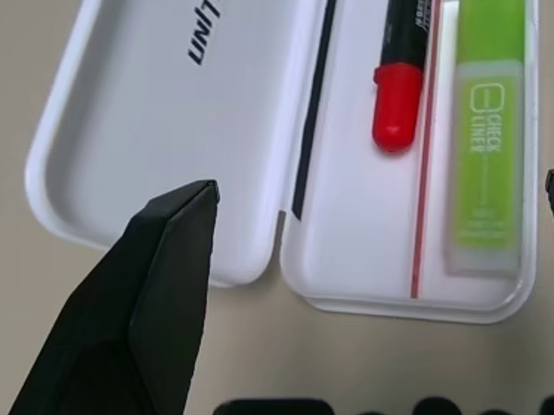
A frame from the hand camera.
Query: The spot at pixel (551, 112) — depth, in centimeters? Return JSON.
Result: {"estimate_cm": 20.6}
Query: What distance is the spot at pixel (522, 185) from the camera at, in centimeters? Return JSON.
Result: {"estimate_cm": 19.2}
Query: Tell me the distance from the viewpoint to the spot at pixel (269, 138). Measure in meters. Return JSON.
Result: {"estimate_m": 0.226}
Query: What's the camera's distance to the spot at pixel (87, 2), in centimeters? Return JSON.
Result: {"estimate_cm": 17.9}
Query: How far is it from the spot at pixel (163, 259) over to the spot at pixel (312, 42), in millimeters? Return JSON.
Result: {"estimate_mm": 169}
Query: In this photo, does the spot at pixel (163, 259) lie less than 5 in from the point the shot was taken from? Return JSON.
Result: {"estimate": true}
